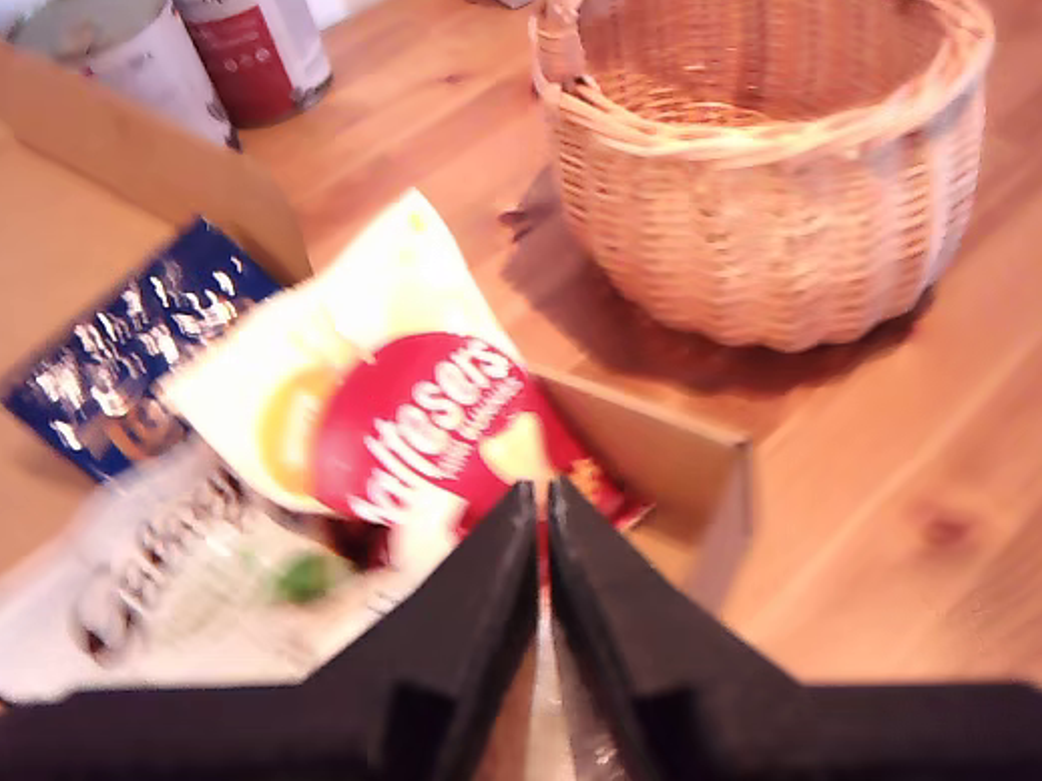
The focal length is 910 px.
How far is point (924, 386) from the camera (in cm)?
39.1
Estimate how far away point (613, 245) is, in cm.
40.7
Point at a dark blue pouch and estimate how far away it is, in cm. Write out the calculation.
Location: (137, 344)
Edges: (46, 444), (260, 266)
Apparent size = √((260 − 46)² + (444 − 266)²) = 278 px
True size ≈ 10.7 cm
Depth = focal length × true size ÷ apparent size = 910 × 10.7 ÷ 278 = 35.0 cm
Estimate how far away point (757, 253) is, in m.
0.359
